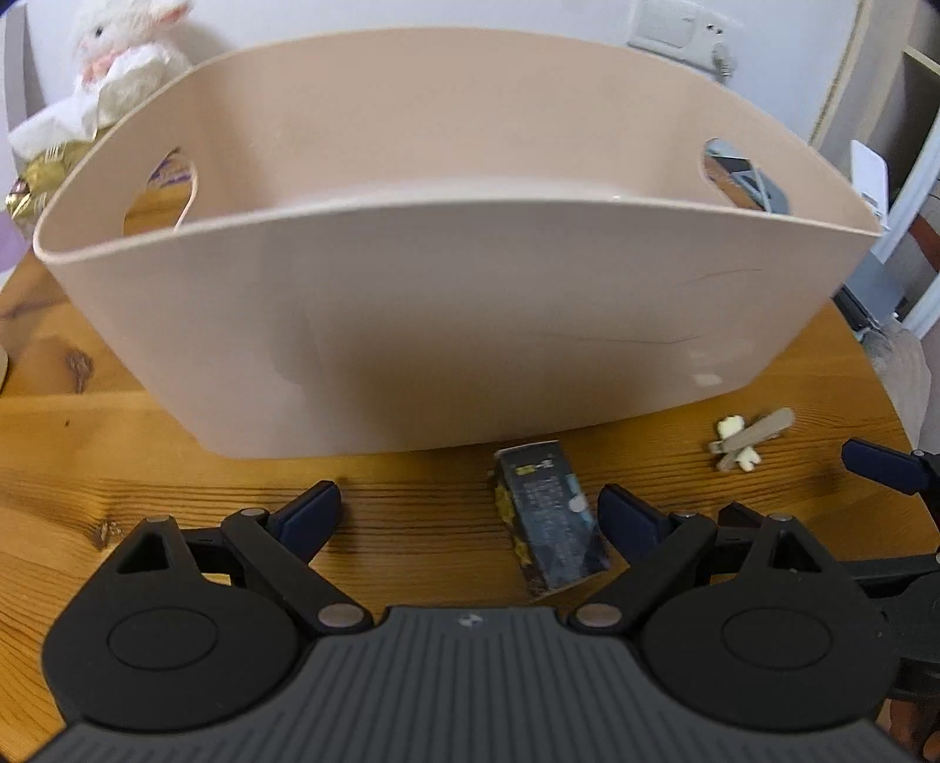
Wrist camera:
In this shot, the vertical image direction of the small dark printed box at (550, 520) with respect to the beige plastic storage bin at (432, 236) is down.
Pushing the beige plastic storage bin at (432, 236) to the small dark printed box at (550, 520) moves it, in depth from the camera, farther
